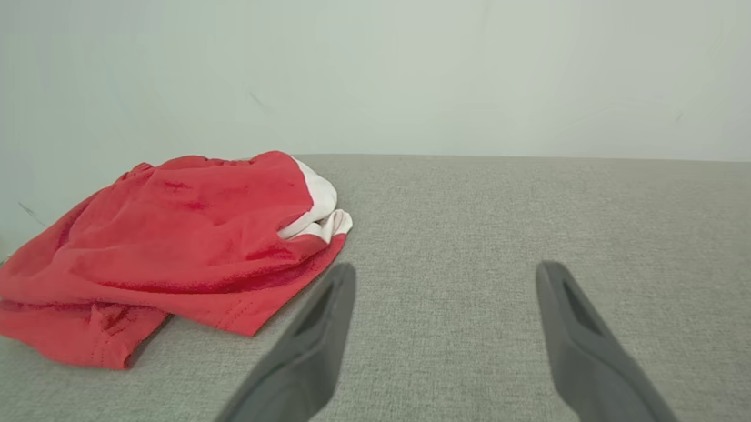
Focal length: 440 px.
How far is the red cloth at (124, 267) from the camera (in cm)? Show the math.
Physical size ≈ 17.2 cm
Opposite edges: (1, 300), (282, 227)
Apparent size = √((282 − 1)² + (300 − 227)²) = 290 px
Distance = focal length × physical size ÷ apparent size = 440 × 17.2 ÷ 290 = 26.1 cm
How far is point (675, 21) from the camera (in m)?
0.534
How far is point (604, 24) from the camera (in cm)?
54.2
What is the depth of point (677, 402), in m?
0.206
